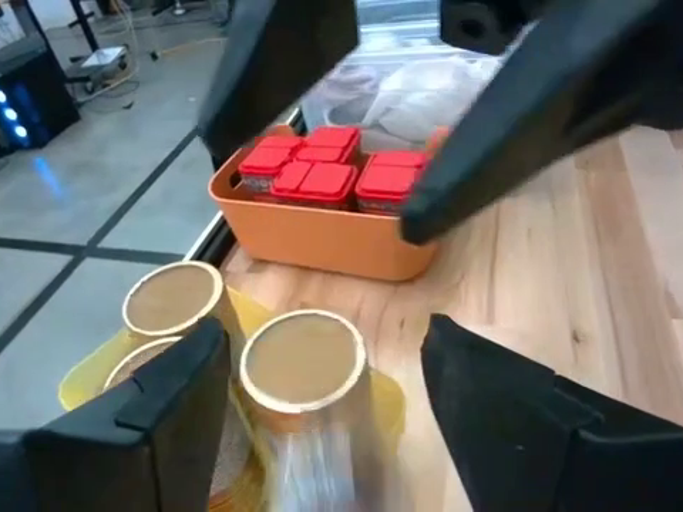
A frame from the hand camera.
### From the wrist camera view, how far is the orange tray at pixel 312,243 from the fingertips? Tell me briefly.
Straight-line range from the fingertips to the orange tray at pixel 312,243: 27.8 cm.

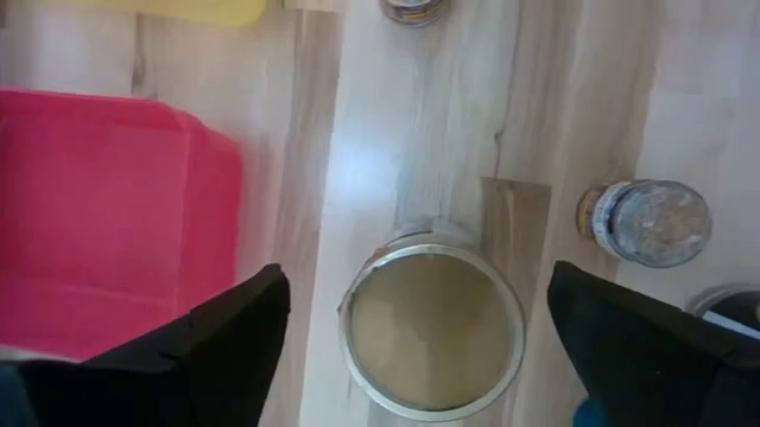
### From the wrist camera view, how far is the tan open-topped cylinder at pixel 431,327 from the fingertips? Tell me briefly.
Straight-line range from the fingertips to the tan open-topped cylinder at pixel 431,327: 2.2 cm.

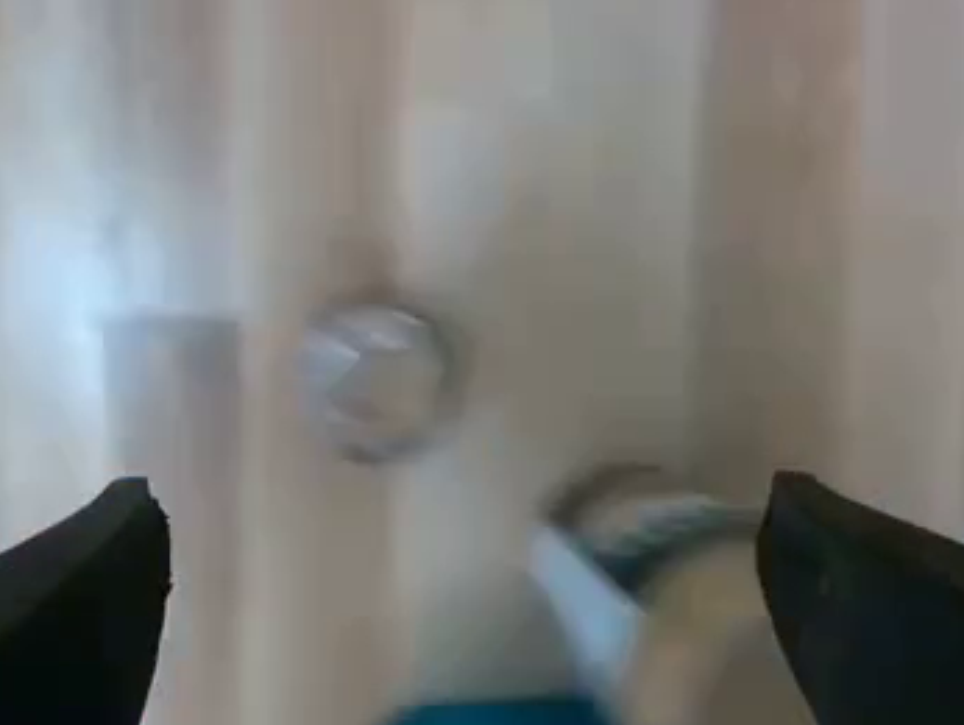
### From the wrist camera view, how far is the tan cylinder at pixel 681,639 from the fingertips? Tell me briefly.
Straight-line range from the fingertips to the tan cylinder at pixel 681,639: 7.6 cm.

